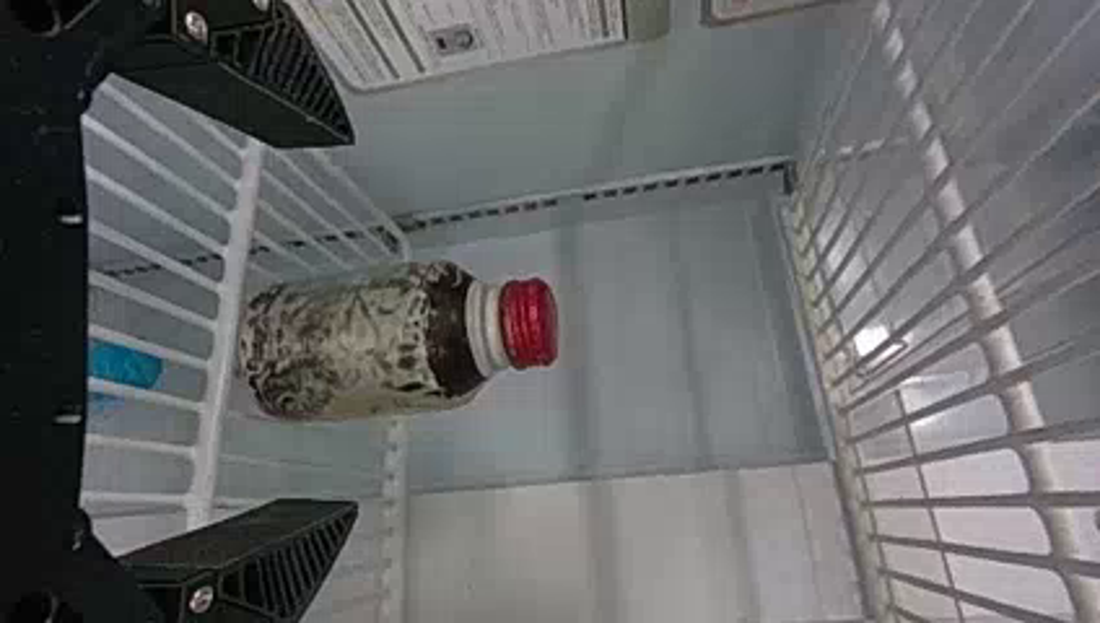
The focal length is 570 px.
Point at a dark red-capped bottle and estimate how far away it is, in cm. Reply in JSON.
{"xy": [356, 341], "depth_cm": 22.1}
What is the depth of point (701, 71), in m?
0.290
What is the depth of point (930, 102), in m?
0.192
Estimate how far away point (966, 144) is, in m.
0.177
